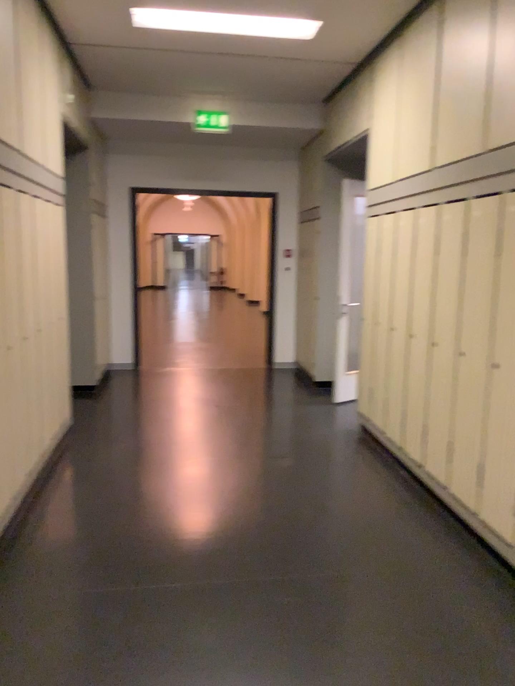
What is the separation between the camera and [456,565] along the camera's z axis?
2701 mm

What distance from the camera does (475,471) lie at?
112 inches

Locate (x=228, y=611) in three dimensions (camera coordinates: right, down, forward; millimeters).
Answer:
(-116, 1129, 2320)

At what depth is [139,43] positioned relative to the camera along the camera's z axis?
3.95 m

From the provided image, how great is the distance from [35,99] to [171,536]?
7.85 ft

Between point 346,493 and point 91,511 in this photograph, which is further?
point 346,493

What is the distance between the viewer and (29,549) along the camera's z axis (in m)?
2.77

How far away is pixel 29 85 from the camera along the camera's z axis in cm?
293

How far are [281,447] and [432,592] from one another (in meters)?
1.94

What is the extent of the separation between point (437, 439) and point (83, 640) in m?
2.09

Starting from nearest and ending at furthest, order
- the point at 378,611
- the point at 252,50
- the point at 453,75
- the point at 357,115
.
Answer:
the point at 378,611
the point at 453,75
the point at 252,50
the point at 357,115

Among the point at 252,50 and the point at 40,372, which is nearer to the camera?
the point at 40,372

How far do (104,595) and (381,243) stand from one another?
2766 mm

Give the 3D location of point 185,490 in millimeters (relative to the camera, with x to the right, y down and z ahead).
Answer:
(-440, 956, 3494)

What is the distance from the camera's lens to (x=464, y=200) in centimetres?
305

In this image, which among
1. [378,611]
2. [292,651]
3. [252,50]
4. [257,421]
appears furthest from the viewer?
[257,421]

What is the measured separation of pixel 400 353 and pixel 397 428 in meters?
0.50

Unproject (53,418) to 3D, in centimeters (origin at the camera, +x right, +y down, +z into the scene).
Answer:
(-129, 53, 362)

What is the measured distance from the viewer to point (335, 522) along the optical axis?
10.2 ft

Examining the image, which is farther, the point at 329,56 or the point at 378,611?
the point at 329,56

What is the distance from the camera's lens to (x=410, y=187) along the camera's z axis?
11.6 feet

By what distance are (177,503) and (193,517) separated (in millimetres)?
200

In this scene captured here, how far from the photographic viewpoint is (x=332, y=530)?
3.02 m
